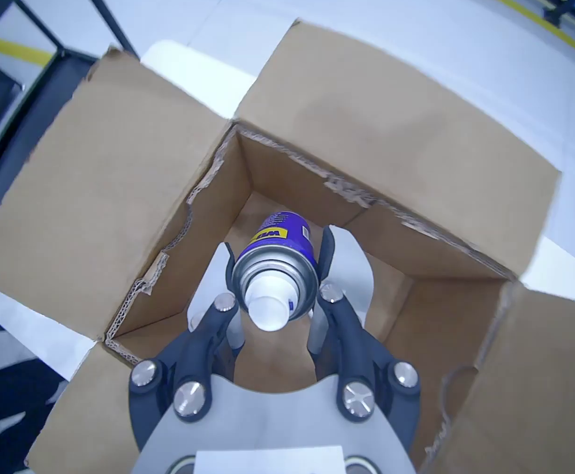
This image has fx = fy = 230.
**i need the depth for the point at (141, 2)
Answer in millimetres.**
About 1136 mm from the camera.

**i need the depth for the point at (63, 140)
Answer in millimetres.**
About 176 mm from the camera.

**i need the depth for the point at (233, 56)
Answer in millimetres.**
About 1111 mm from the camera.

